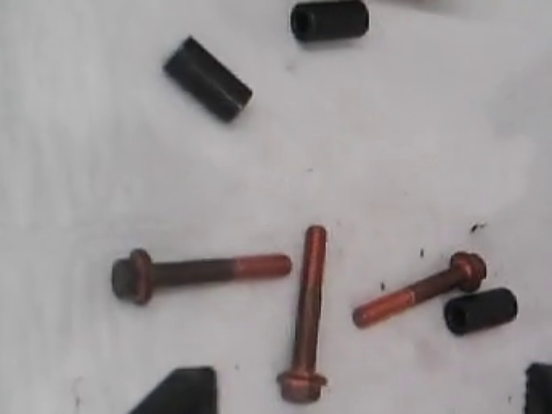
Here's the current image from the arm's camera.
larger camera distance point (x=450, y=347) or point (x=488, y=20) = Point (x=488, y=20)
which nearer point (x=472, y=284) or point (x=31, y=122) = Point (x=31, y=122)
depth to the bolts at (x=310, y=312) = 33cm
